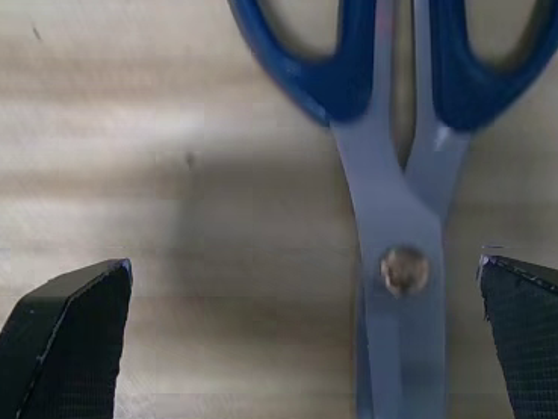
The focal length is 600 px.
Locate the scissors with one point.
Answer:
(406,150)

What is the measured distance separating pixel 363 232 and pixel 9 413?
82mm

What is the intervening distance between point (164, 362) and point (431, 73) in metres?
0.08

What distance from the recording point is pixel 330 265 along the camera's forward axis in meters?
0.13

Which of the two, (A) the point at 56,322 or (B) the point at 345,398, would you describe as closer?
(A) the point at 56,322

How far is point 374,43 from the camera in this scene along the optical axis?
131 millimetres

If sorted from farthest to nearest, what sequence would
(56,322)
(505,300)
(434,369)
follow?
1. (434,369)
2. (505,300)
3. (56,322)

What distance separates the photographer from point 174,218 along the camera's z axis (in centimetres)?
12.8

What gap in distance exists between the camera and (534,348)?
0.09m

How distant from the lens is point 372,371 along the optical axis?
121mm

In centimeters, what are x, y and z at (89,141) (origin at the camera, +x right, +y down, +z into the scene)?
(-4.1, -1.5, 12.9)

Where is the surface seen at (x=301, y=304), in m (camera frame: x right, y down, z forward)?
(0.005, 0.020, 0.128)

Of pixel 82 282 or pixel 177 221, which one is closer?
pixel 82 282

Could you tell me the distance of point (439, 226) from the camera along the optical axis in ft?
0.42

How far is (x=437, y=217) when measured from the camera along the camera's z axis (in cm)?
12.7

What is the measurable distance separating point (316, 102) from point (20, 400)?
8.5 centimetres

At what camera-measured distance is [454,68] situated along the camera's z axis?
0.425 feet

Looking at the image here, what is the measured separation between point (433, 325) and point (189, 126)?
67 millimetres
